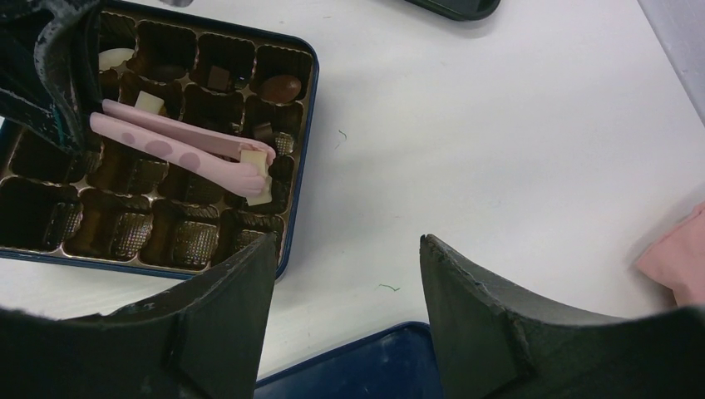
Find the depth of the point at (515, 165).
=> The camera sees the point at (515, 165) at a depth of 33.6 centimeters.
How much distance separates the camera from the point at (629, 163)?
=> The point at (629, 163) lies at roughly 35.9 centimeters from the camera.
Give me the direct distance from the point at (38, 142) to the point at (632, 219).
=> The actual distance between the point at (38, 142) and the point at (632, 219) is close to 49.3 centimeters.
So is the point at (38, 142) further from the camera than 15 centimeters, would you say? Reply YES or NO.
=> YES
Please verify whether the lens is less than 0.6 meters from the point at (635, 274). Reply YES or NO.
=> YES
